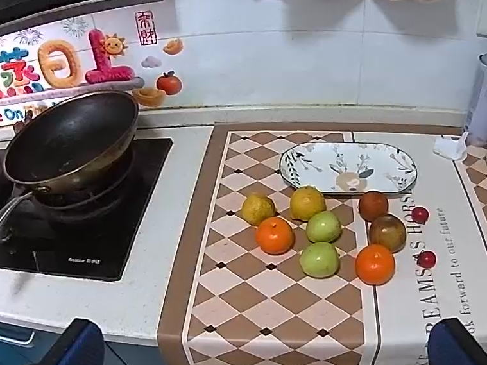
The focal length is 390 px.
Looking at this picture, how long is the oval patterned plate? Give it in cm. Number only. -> 28.3
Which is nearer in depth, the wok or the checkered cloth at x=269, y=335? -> checkered cloth
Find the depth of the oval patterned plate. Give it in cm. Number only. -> 81.1
